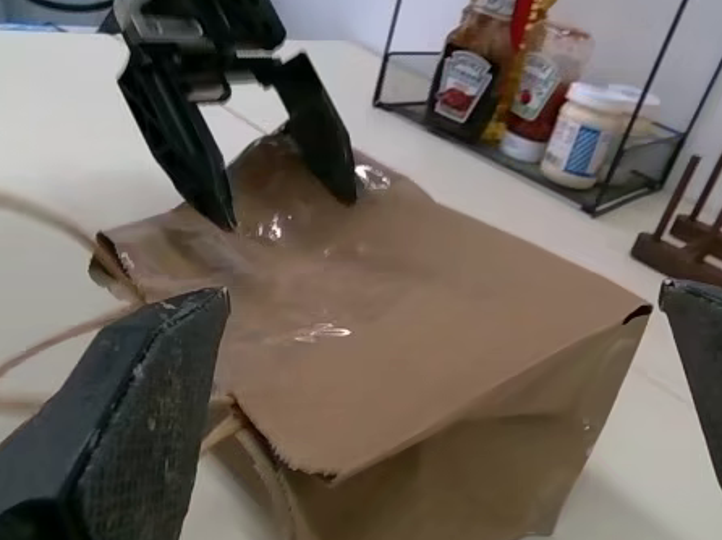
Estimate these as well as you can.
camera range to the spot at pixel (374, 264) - 26.3 cm.
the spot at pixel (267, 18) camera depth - 29.8 cm.
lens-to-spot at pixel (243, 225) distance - 28.0 cm.
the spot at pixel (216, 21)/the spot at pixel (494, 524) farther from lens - The spot at pixel (216, 21).
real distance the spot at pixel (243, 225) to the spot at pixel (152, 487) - 21.1 cm.
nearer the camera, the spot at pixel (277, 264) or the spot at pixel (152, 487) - The spot at pixel (152, 487).
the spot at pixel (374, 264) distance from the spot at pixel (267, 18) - 13.2 cm.
